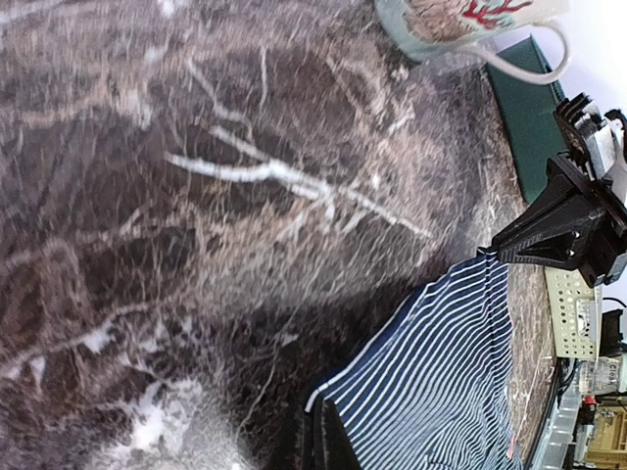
Q1. the depth at the surface at (59, 23)?
[A] 47 mm
[B] 88 mm
A1. [B] 88 mm

Q2. What's farther from the viewpoint: the surface at (48, 36) or the surface at (512, 344)?
[A] the surface at (512, 344)
[B] the surface at (48, 36)
A2. [A] the surface at (512, 344)

Q3. how far is the surface at (118, 178) from the surface at (512, 344) in real life
[A] 207 mm
[B] 376 mm
[C] 684 mm
[D] 114 mm
A3. [B] 376 mm

Q4. how far away is the surface at (379, 294) from the camera in this shot
[A] 174 mm
[B] 286 mm
[C] 106 mm
A4. [A] 174 mm

Q5. Looking at this photo, would you say the surface at (308, 232) is nearer to the camera than the surface at (118, 178)?
[A] Yes
[B] No
A5. [B] No

Q6. please estimate depth for the surface at (458, 354)
[A] 1122 mm
[B] 204 mm
[C] 360 mm
[D] 636 mm
A6. [B] 204 mm

Q7. Any idea how far the surface at (59, 23) is from the surface at (308, 232)?
[A] 263 mm
[B] 75 mm
[C] 141 mm
[D] 40 mm
A7. [C] 141 mm

